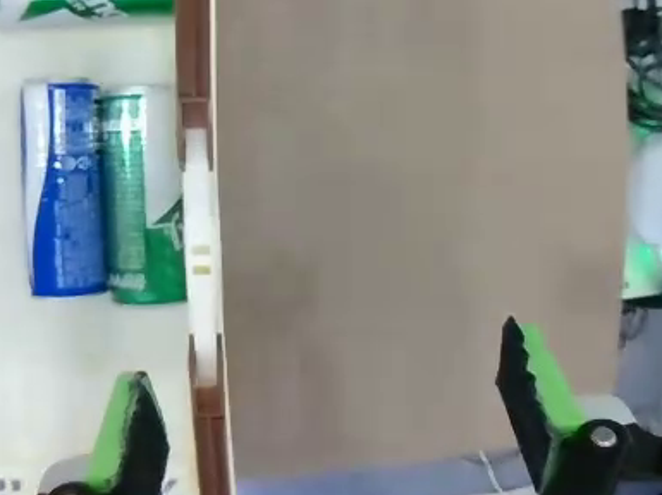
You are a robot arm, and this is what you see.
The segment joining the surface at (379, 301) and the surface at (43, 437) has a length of 267 millimeters.
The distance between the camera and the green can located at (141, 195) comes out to 356 millimeters.
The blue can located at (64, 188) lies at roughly 341 millimeters from the camera.
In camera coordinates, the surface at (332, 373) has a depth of 452 millimeters.
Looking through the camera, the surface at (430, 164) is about 441 millimeters away.
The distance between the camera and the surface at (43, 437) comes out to 409 millimeters.
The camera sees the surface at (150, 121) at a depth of 352 millimeters.
